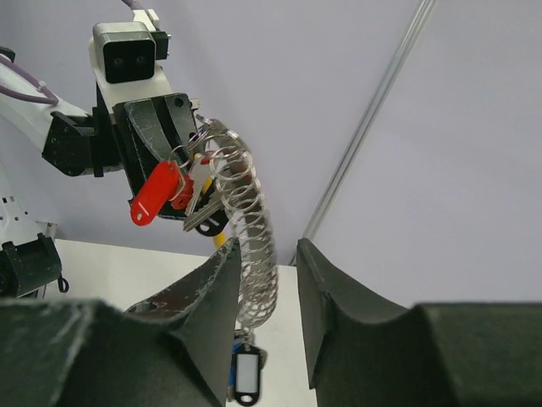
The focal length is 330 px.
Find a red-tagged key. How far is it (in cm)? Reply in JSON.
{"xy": [161, 186], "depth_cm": 24.9}
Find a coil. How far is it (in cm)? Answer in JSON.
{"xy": [238, 186], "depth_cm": 18.0}
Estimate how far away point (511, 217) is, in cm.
64.4
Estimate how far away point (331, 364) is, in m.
0.07
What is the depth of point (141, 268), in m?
0.76
